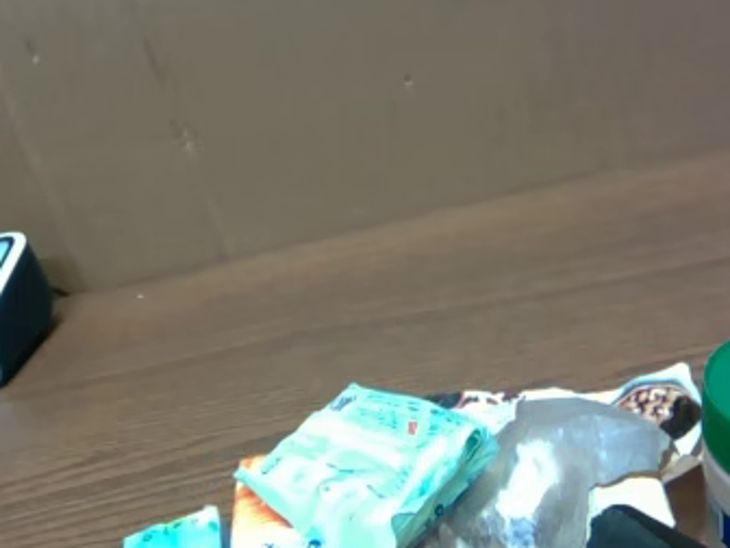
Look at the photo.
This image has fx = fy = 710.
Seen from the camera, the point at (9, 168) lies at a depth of 60.8 centimetres.
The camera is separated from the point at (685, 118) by 59.7 centimetres.
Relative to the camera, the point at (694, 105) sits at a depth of 59.3 centimetres.
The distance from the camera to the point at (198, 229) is 63.9 centimetres.
